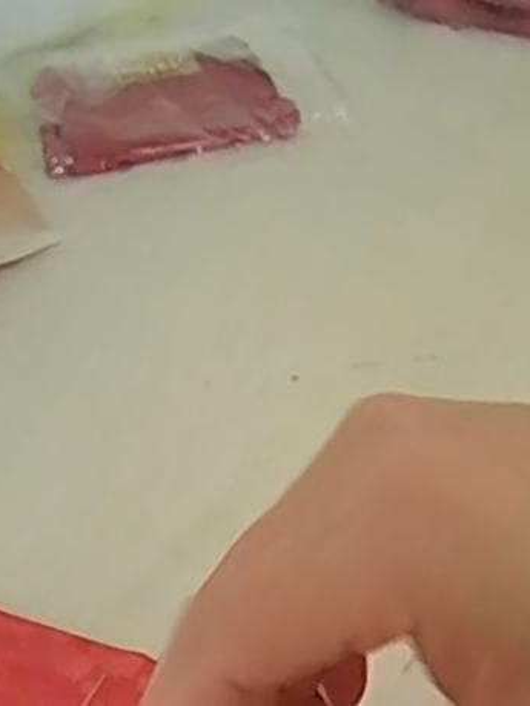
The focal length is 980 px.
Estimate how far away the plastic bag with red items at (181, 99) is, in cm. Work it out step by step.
Edges: (39, 135), (301, 92)
Real size ≈ 22.1 cm
Size in pixels = √((301 − 39)² + (135 − 92)²) = 266 px
Depth = focal length × real size ÷ size in pixels = 980 × 22.1 ÷ 266 = 81.4 cm
